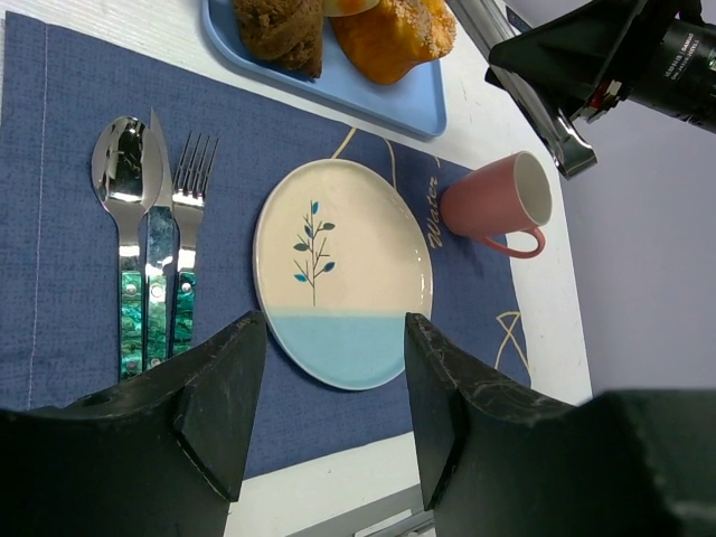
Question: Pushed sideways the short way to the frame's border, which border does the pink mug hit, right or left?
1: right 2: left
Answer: 1: right

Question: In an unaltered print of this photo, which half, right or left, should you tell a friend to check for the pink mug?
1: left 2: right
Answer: 2: right

